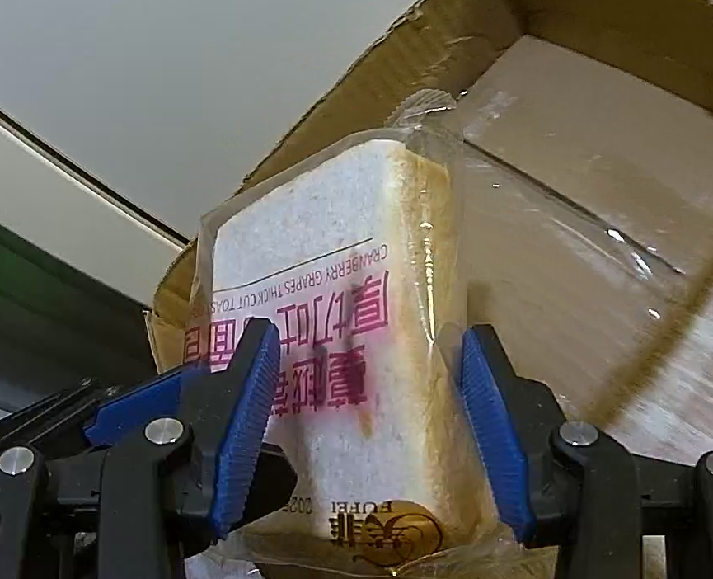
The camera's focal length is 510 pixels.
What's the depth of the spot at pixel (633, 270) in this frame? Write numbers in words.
eighteen centimetres
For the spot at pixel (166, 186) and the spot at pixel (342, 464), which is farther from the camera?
the spot at pixel (166, 186)
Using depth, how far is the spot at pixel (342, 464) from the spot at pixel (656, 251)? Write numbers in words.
fifteen centimetres
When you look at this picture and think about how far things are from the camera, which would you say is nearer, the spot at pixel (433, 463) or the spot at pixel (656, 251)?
the spot at pixel (433, 463)
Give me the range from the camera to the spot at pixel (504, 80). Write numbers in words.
twenty-five centimetres
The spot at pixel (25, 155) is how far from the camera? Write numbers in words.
nineteen centimetres
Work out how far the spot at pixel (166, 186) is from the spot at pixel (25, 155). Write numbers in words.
eight centimetres
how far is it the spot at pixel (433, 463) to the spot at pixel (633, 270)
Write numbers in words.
thirteen centimetres
